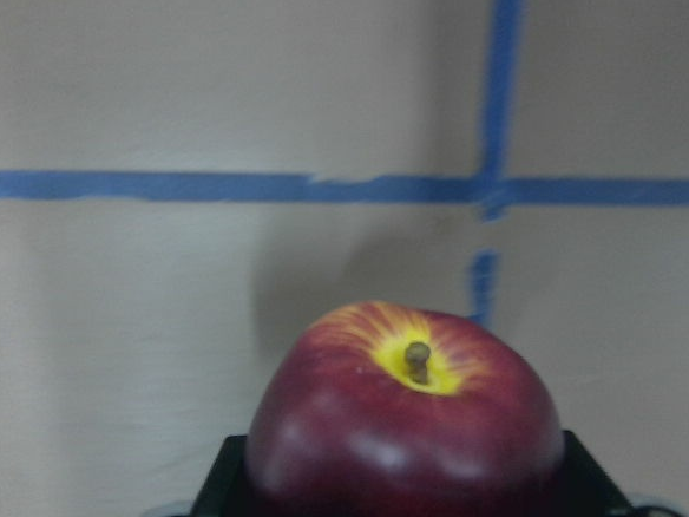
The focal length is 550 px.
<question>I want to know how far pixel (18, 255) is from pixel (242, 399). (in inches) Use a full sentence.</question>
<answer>As the crow flies, pixel (18, 255) to pixel (242, 399) is 3.7 inches.</answer>
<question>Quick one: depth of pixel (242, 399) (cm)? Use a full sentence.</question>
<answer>The z-distance from the camera to pixel (242, 399) is 21.1 centimeters.</answer>
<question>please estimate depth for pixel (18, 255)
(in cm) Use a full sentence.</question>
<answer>From the lens, pixel (18, 255) is about 19.4 centimeters away.</answer>
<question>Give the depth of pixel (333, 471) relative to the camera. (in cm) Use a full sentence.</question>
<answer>Relative to the camera, pixel (333, 471) sits at a depth of 12.5 centimeters.</answer>
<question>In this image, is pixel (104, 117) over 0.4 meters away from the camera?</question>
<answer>no</answer>
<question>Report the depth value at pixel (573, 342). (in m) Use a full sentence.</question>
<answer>In this image, the depth of pixel (573, 342) is roughly 0.210 meters.</answer>
